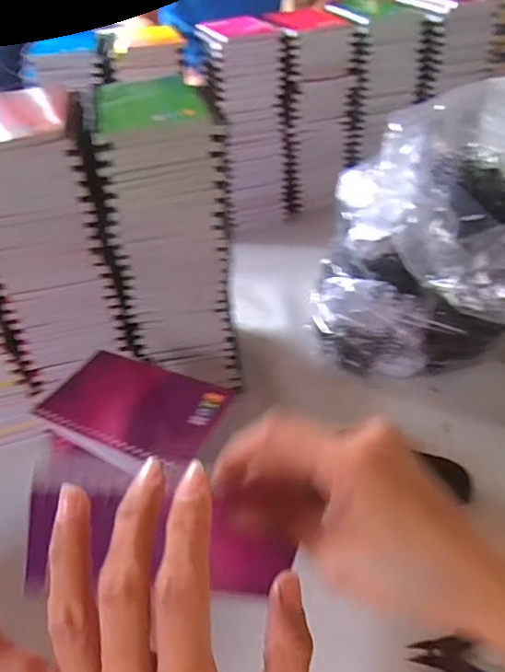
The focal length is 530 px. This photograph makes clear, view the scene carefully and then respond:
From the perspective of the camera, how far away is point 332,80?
732mm

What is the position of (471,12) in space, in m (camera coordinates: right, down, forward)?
(0.283, -0.418, 0.686)

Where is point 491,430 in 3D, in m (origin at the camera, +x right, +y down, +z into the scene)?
(0.218, 0.086, 0.485)

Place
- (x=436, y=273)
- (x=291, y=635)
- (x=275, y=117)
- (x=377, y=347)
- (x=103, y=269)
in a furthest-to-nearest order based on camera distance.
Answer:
(x=275, y=117)
(x=377, y=347)
(x=103, y=269)
(x=436, y=273)
(x=291, y=635)

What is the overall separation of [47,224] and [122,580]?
0.30 meters

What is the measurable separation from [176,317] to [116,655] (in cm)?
32.8

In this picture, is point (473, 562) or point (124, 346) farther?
point (124, 346)

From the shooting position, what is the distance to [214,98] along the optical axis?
72.6cm

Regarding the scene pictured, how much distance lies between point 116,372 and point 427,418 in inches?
11.38

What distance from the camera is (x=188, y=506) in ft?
0.63

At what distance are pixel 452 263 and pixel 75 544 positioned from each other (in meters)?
0.30

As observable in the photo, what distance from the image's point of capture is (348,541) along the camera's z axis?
21.6 cm

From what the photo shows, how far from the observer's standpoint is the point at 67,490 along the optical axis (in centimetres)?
20.0

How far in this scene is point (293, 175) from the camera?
31.22 inches

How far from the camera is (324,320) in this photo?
1.882 ft

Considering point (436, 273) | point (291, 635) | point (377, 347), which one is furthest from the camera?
point (377, 347)

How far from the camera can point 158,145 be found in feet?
1.25

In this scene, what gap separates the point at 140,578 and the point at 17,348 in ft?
1.07

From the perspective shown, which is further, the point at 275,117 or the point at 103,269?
the point at 275,117

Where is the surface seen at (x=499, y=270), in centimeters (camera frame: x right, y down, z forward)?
(17.0, -4.5, 36.4)

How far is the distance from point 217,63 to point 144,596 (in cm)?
67.3

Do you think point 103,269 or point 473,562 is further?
point 103,269

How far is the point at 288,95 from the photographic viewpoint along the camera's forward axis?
72.7 centimetres
